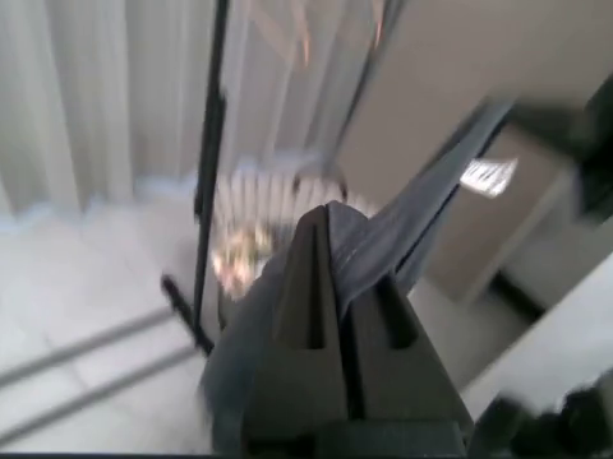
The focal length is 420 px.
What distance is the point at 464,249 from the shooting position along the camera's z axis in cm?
150.7

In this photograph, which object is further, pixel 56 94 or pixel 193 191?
pixel 193 191

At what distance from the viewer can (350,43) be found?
1.70 m

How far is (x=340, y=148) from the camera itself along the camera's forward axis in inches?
71.84

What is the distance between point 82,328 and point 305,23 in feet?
4.12

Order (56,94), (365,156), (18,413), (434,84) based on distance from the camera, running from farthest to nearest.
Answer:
(365,156), (434,84), (56,94), (18,413)

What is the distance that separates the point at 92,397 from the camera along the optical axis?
1.00 meters

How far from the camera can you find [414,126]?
154.8 cm

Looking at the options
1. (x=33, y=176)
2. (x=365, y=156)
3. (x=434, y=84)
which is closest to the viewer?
(x=33, y=176)

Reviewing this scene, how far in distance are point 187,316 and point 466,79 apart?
116.6 cm

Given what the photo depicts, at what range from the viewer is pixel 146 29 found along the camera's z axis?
3.890 ft

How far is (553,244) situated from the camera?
1.45 metres

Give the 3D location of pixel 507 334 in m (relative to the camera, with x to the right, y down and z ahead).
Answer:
(0.724, 0.380, 1.508)

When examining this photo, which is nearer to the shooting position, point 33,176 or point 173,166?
point 33,176

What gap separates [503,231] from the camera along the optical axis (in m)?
1.39

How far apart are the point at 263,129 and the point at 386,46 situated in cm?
57.3

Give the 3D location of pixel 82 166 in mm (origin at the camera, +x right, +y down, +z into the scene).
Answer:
(-728, -206, 1325)

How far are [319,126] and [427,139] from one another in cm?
61.3

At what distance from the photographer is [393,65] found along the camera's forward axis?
5.087ft

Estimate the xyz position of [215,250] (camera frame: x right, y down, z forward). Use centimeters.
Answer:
(-18.2, 4.2, 82.6)

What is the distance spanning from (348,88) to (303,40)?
404mm

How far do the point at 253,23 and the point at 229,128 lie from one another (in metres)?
0.39

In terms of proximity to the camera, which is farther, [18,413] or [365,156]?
[365,156]
